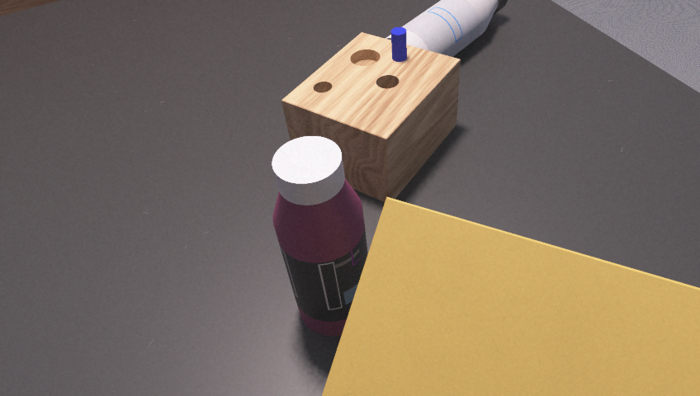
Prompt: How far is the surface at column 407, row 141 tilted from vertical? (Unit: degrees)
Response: 0

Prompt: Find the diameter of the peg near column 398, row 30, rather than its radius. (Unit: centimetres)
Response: 1.0

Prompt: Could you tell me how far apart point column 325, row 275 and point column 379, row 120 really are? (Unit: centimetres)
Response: 11.6

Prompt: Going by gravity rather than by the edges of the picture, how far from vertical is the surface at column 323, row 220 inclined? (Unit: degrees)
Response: 21

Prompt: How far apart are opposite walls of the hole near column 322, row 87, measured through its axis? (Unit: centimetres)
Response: 1.3

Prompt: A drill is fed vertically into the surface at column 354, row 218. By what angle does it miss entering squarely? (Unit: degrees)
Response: 69

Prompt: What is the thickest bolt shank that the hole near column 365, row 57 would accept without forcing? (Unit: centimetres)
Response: 2.1

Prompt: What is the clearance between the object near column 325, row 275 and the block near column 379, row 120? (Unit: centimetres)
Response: 6.0

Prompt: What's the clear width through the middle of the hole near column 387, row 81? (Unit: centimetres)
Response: 1.5

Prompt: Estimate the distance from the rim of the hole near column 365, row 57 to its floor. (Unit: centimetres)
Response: 0.9

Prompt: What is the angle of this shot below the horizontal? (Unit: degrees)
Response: 46

